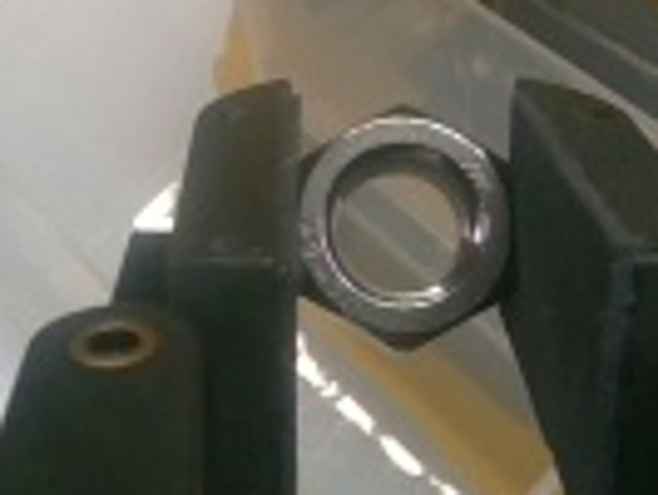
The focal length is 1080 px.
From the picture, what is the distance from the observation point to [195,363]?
0.233ft

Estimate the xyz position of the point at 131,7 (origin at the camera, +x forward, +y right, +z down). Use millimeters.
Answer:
(206, -39, -47)

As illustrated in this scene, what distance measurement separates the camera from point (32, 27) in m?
0.188

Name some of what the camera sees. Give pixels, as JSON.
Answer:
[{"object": "clear drawer", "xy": [106, 116]}, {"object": "steel nut", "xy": [398, 220]}]

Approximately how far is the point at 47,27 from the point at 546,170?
126 millimetres

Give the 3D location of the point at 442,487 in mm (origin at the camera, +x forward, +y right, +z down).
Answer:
(322, 33, 69)

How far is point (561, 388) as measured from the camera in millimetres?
89

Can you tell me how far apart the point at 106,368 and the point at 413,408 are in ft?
0.860

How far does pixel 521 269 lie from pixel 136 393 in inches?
1.71

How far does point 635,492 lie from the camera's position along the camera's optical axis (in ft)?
0.269

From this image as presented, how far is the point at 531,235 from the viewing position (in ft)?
0.313

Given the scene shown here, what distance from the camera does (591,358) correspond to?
82mm

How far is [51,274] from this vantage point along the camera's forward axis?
142 mm

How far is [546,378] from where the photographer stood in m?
0.093
